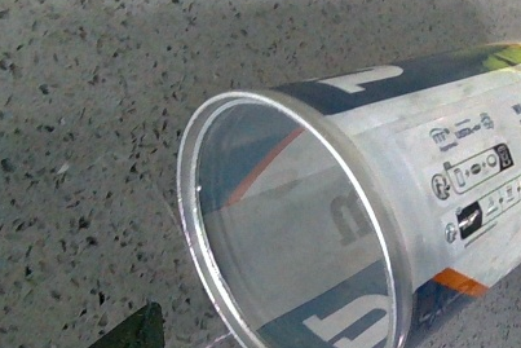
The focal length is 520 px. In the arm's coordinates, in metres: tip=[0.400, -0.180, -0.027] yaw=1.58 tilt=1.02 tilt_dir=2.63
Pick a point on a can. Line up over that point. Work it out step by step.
Can: at (344, 164)
Going straight down, the gripper lands at: (367, 327)
Error right in the image ≈ -0.015 m
Error up in the image ≈ 0.027 m
Image right, in the arm's axes = (cos(yaw), sin(yaw)) = (cos(1.58), sin(1.58)) = (-0.009, 1.000)
Image up, in the arm's axes = (-sin(yaw), cos(yaw)) = (-1.000, -0.009)
Move = error right × image right + error up × image up = -0.015 × (-0.009, 1.000) + 0.027 × (-1.000, -0.009) = (-0.027, -0.015) m
Target = tip + move = (0.400, -0.180) + (-0.027, -0.015) = (0.373, -0.195) m
Distance to move = √((-0.027)² + (-0.015)²) = 0.031 m
Lined up before moving (within 0.02 m)? 0.031 ≥ 0.02, so no
